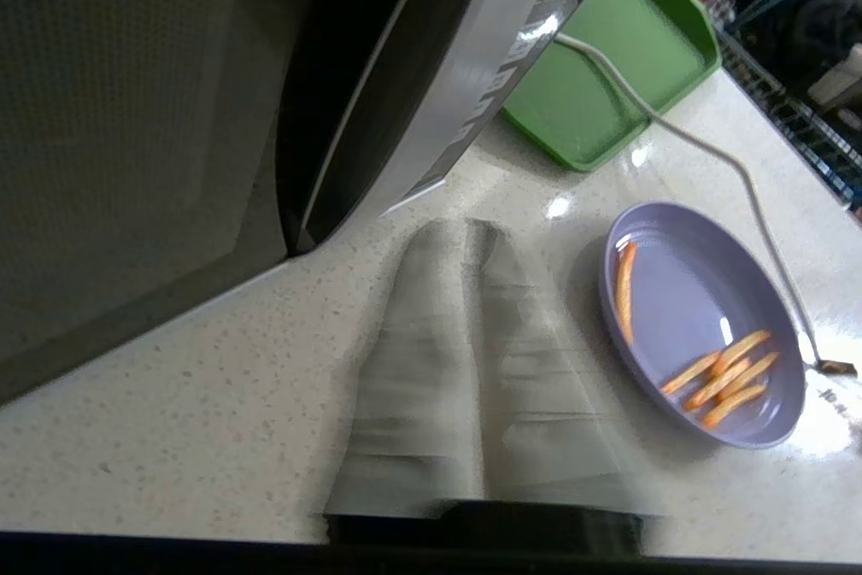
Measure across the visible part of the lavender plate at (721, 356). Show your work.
True size ≈ 19.7 cm
Edges: (621, 215), (782, 441)
Size in pixels = sqrt((782 - 621)^2 + (441 - 215)^2) = 277 px
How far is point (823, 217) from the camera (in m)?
0.579
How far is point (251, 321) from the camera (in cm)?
25.4
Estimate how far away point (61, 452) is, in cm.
20.7
